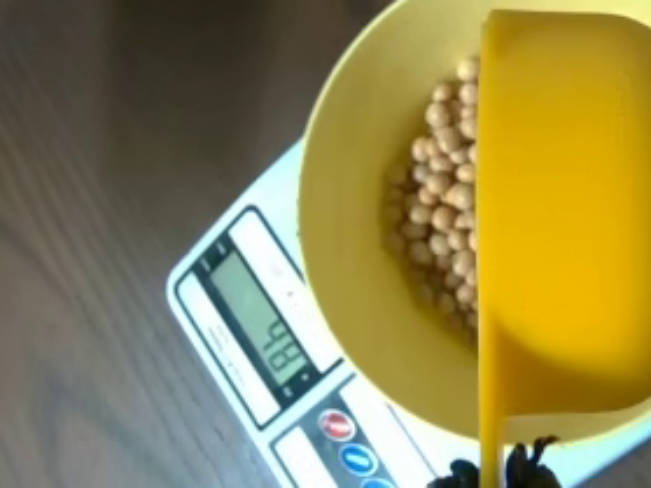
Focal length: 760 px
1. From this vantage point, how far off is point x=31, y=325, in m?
about 0.373 m
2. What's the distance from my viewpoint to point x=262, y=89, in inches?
about 12.3 in
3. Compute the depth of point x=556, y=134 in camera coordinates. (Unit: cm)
about 9.4 cm
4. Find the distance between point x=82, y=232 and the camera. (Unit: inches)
about 14.1 in
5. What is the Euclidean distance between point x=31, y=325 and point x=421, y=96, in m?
about 0.236 m
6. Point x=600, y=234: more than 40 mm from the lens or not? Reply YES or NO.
YES
